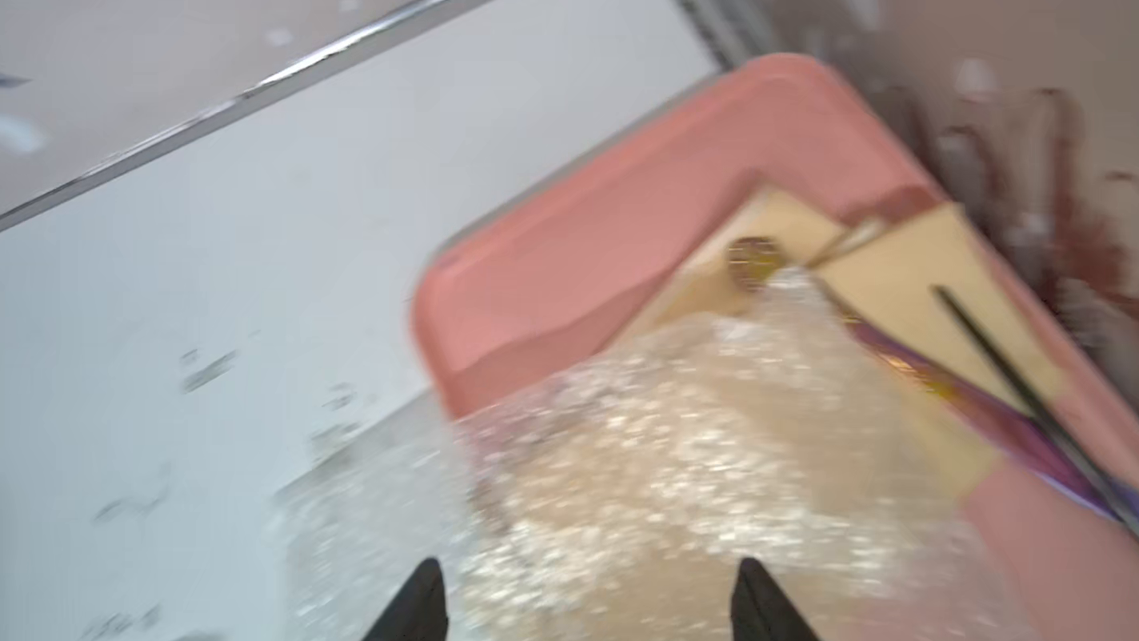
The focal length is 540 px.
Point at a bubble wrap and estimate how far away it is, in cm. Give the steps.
Location: (713, 446)
Opposite edges: (290, 518), (959, 518)
Span in the image = 959 - 290 = 669 px
Physical span ≈ 32.1 cm
Distance from the camera = focal length * physical span / span in the image = 540 * 32.1 / 669 = 25.9 cm
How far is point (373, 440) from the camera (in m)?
0.282
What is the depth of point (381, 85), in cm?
34.5
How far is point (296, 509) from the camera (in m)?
0.275
